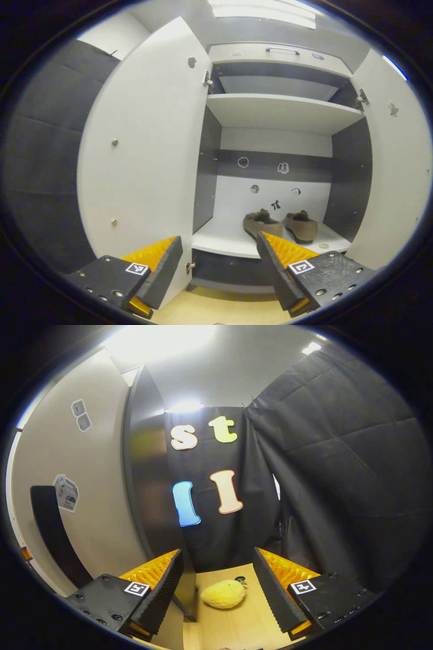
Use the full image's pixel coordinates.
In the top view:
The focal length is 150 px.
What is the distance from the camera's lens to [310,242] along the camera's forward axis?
11.76 inches

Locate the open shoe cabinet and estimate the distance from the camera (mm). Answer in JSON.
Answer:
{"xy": [281, 111], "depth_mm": 403}

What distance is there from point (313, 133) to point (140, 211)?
671mm

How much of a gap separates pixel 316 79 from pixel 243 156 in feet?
1.60

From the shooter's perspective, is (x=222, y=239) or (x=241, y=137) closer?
(x=222, y=239)

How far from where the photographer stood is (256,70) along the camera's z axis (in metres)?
0.40

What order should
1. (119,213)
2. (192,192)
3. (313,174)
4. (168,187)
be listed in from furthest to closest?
1. (313,174)
2. (192,192)
3. (168,187)
4. (119,213)

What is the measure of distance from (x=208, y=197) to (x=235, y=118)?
1.165ft

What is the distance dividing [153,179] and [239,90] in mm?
571

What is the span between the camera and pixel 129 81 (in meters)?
0.12

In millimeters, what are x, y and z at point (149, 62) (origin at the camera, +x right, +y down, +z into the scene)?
(-96, -167, 143)

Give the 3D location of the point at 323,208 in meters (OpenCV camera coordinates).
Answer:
(0.465, 0.226, 0.468)

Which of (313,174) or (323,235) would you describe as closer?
(323,235)

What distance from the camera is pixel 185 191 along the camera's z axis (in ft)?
0.98

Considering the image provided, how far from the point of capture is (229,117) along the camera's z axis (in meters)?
0.52

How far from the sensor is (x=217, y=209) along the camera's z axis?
60.6cm

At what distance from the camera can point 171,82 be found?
0.21 metres

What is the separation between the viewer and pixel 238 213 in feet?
1.90
